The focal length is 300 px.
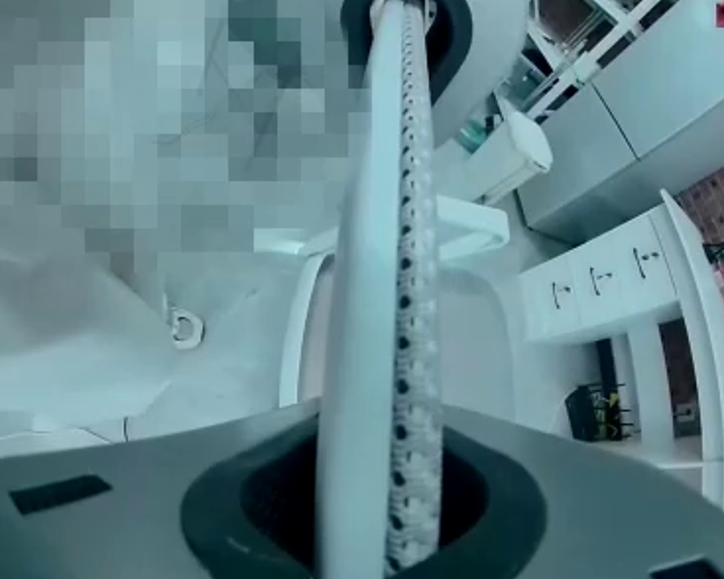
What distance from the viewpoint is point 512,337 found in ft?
4.03

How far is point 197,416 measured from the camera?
0.72m

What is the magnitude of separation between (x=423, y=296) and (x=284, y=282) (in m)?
0.89

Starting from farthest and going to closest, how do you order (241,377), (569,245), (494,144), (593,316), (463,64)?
(569,245), (494,144), (593,316), (241,377), (463,64)

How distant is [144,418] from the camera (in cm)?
67.2

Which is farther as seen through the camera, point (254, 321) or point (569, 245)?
point (569, 245)

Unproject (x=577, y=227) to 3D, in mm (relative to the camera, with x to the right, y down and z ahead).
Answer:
(1199, -315, 1399)

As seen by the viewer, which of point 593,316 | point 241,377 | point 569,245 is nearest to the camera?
point 241,377

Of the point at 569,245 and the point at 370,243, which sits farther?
the point at 569,245

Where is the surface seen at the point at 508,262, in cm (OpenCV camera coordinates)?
(71.2, -11.7, 134.6)

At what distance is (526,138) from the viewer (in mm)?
1048

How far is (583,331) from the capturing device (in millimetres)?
1067

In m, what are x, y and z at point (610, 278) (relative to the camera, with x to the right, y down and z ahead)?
(0.915, -0.013, 0.901)

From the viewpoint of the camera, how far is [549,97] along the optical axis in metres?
1.20

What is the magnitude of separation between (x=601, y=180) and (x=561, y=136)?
345 mm

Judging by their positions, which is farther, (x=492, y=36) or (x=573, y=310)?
(x=573, y=310)

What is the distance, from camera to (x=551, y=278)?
1.16 m

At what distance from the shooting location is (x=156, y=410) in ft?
2.26

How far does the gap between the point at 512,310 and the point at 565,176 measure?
0.71 m

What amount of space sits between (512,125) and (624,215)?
0.86m

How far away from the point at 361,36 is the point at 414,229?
81 millimetres

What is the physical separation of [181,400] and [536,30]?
2.51 meters

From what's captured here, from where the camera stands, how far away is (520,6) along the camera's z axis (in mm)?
63
